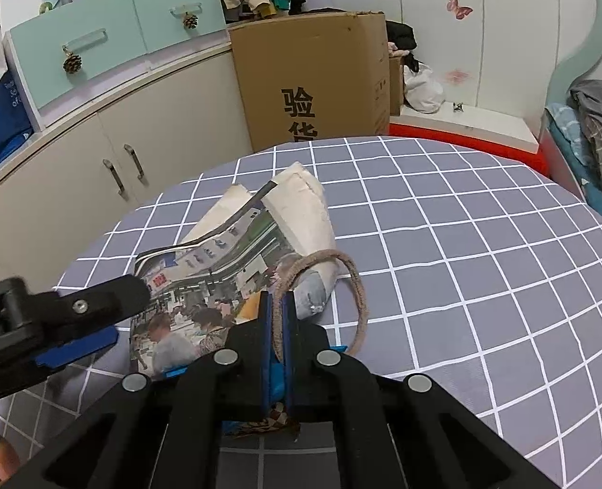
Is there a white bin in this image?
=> No
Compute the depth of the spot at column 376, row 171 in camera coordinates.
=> ~25.6 centimeters
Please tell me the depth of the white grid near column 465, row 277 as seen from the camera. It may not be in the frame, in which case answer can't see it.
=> ~16.6 centimeters
